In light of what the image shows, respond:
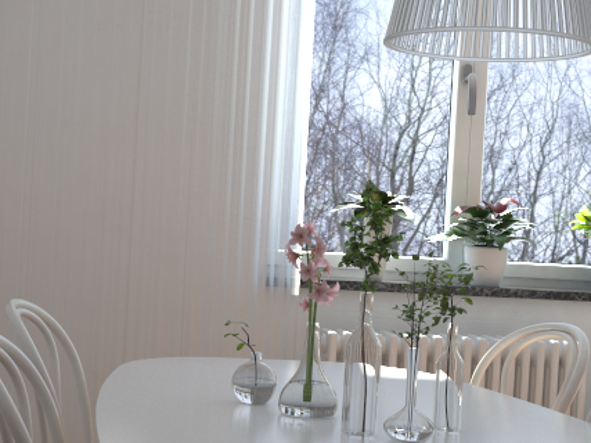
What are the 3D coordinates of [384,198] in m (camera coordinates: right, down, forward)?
(0.29, -0.08, 4.09)

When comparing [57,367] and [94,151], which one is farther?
[94,151]

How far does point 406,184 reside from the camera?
14.4 feet

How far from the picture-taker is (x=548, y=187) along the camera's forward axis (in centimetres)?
451

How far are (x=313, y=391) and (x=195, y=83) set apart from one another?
6.37ft

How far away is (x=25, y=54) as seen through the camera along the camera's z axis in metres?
3.83

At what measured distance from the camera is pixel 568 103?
14.8 feet

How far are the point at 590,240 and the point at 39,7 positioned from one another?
7.03 ft

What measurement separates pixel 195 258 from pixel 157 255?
0.13 m

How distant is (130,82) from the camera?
152 inches

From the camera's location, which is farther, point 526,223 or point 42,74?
point 526,223

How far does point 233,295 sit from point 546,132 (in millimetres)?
1355

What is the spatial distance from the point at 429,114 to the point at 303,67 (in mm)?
640

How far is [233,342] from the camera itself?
3.96m

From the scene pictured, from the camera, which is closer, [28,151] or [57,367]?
[57,367]

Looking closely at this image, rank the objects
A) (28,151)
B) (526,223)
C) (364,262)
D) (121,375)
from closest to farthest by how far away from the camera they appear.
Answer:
(364,262) < (121,375) < (28,151) < (526,223)

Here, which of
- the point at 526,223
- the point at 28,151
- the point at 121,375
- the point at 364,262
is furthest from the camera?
the point at 526,223

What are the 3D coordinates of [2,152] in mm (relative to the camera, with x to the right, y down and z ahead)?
(-921, -215, 3819)

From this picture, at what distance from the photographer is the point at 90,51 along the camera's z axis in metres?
3.86

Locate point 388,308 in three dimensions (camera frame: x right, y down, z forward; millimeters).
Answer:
(309, 290, 4126)

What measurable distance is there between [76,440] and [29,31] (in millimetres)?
1299

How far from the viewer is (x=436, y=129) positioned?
174 inches

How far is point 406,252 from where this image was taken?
173 inches
